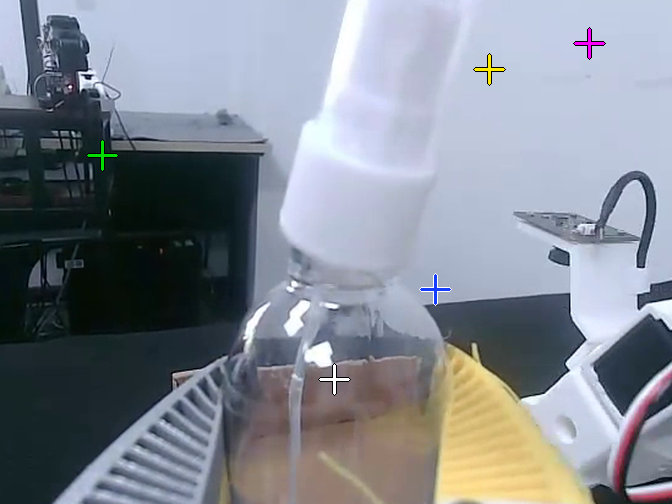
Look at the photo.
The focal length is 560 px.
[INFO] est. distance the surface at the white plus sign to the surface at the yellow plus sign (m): 1.06
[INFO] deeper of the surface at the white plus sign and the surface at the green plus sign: surface at the green plus sign
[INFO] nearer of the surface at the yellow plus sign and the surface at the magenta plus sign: surface at the magenta plus sign
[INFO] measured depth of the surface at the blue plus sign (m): 1.25
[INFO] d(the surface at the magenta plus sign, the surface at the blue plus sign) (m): 0.58
